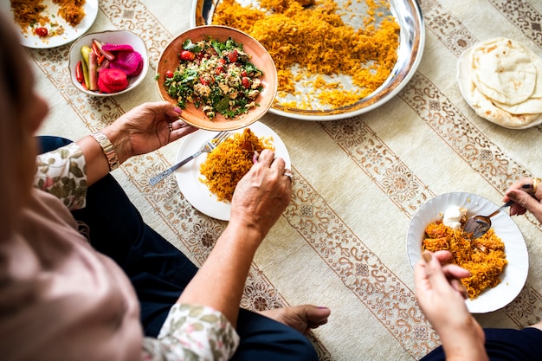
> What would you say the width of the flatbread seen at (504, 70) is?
0.16 m
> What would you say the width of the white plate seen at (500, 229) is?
0.24 m
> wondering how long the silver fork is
0.19 m
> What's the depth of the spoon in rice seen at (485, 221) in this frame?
1.29 m
